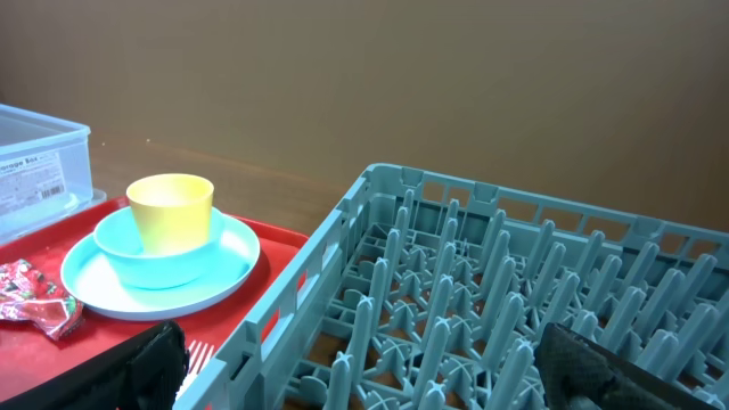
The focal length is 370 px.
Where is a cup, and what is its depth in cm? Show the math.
Location: (171, 211)
Edges: (134, 218), (210, 209)
Span in the image = sqrt((210 - 134)^2 + (218 - 209)^2) = 77 px
Physical span ≈ 6.8 cm
Distance from the camera = focal length * physical span / span in the image = 370 * 6.8 / 77 = 32.7 cm
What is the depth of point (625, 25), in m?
0.453
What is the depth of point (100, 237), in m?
0.348
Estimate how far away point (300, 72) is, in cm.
59.7
